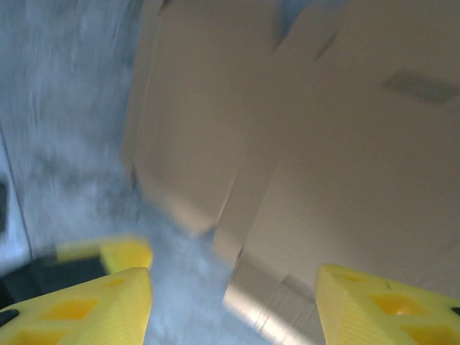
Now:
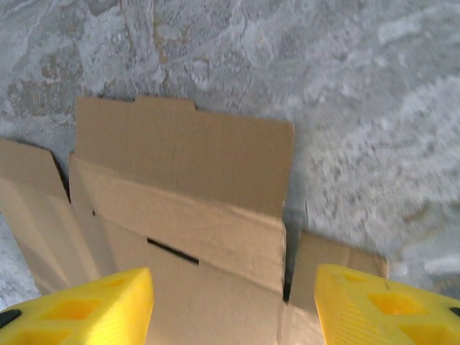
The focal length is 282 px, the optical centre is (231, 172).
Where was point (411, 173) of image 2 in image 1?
out of view
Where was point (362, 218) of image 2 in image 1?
out of view
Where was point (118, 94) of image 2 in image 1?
out of view
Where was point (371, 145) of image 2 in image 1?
out of view
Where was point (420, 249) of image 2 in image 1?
out of view
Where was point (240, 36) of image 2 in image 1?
out of view
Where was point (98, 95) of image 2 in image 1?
out of view
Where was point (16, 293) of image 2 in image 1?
[55, 179]
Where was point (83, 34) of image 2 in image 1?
out of view
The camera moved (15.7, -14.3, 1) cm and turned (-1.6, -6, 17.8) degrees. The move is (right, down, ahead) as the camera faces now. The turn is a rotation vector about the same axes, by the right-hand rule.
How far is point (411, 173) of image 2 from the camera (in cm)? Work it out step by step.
Match in image 1: out of view, so can't triangulate
Depth: about 9.0 cm
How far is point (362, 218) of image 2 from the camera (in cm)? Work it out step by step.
Match in image 1: out of view, so can't triangulate
Depth: about 10.4 cm
